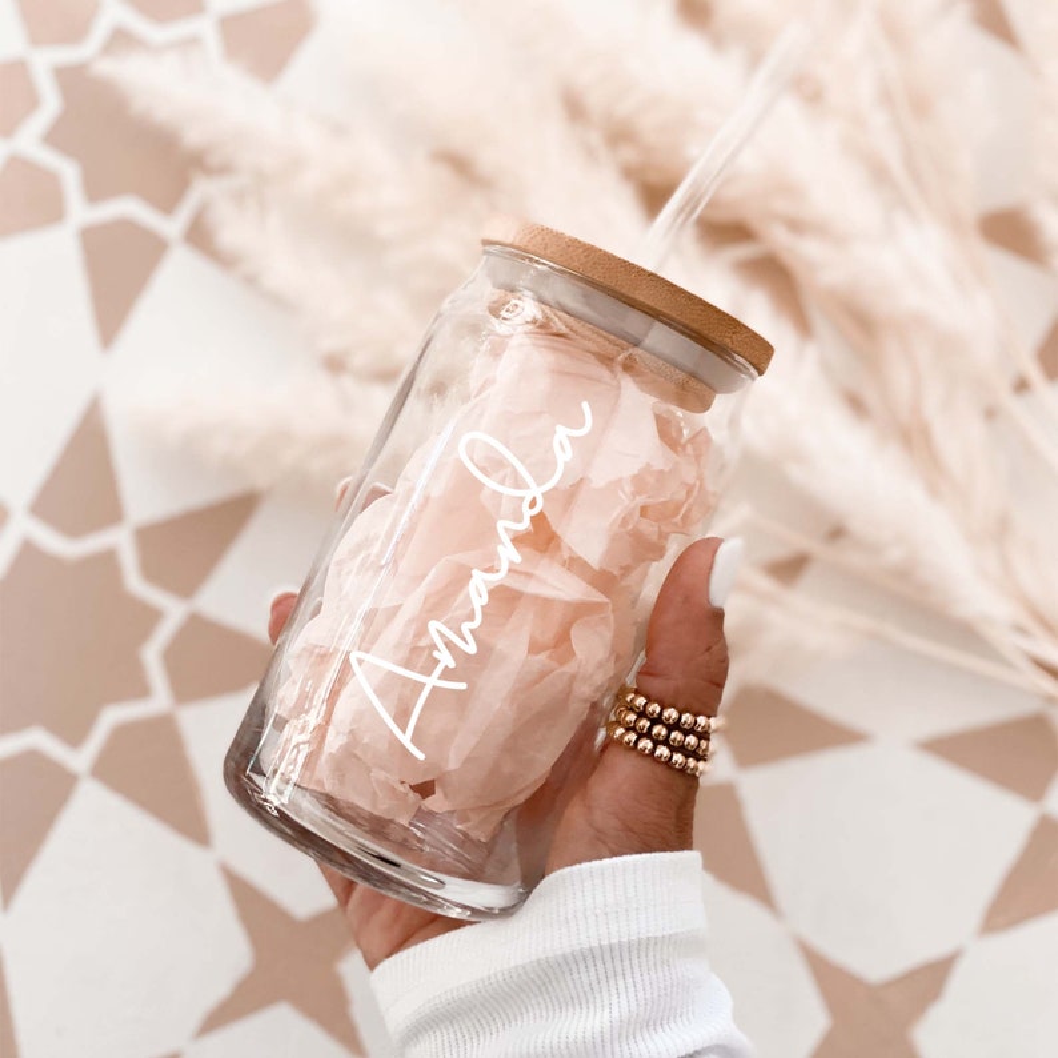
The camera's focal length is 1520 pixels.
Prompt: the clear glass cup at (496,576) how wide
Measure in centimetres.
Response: About 6.6 centimetres.

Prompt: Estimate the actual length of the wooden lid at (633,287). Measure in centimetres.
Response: That's around 6.1 centimetres.

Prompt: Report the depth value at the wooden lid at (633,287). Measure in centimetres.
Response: Roughly 30.0 centimetres from the viewpoint.

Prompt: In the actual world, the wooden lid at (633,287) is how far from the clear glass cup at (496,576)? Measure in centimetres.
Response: It's about 6.3 centimetres.

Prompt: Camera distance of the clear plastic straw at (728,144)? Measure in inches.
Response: Estimated at 13.0 inches.

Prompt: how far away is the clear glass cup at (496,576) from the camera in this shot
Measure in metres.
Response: The clear glass cup at (496,576) sits about 0.296 metres away.

